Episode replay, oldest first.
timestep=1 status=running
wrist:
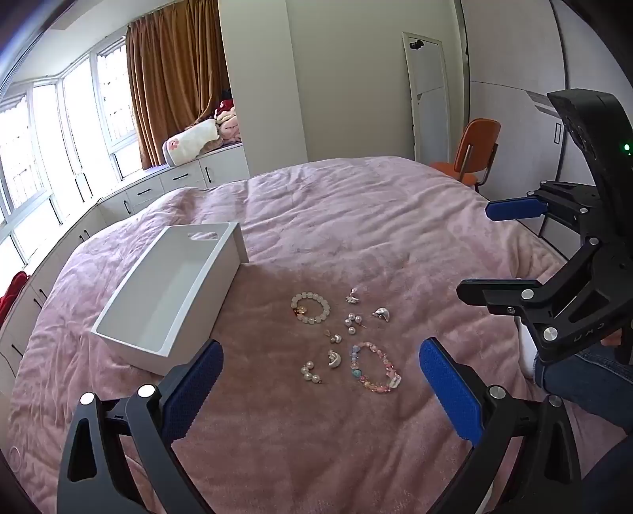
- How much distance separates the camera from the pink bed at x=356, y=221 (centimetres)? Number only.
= 57.8
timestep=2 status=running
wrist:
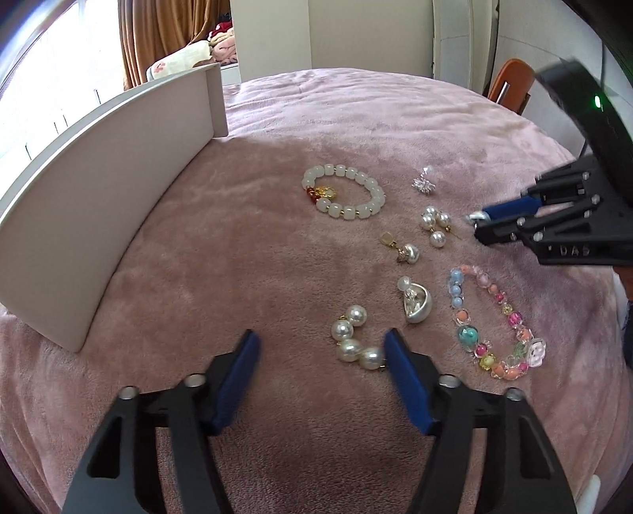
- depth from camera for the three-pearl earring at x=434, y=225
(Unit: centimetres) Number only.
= 16.0
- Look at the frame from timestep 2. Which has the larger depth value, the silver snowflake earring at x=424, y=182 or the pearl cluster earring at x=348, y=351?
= silver snowflake earring
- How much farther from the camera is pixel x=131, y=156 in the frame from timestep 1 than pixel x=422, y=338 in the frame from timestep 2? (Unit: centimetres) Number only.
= 160.3
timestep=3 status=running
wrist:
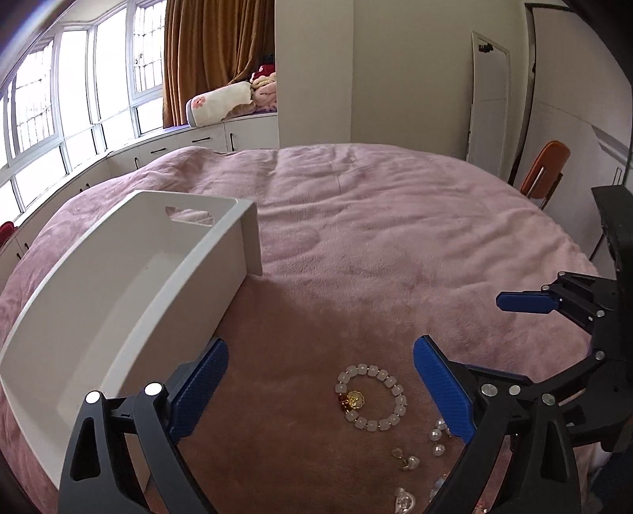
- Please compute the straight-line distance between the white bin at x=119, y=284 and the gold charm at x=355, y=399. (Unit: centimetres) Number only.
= 30.0
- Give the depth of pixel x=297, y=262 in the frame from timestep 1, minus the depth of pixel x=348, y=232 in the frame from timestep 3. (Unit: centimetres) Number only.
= 13.6
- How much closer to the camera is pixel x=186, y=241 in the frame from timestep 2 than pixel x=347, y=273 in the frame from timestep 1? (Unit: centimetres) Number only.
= 30.9
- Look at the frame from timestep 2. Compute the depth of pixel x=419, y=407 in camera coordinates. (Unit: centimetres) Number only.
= 6.8
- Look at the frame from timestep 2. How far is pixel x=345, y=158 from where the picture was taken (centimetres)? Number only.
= 21.0
